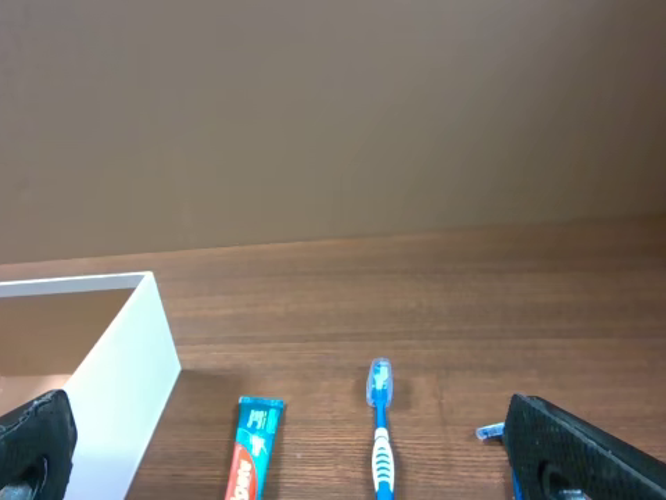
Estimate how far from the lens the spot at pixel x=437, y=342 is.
408 mm or so.

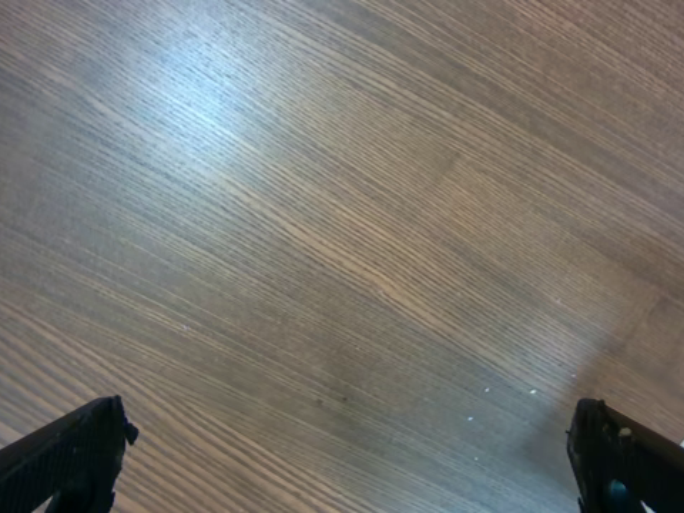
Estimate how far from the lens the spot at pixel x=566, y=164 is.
284 mm or so.

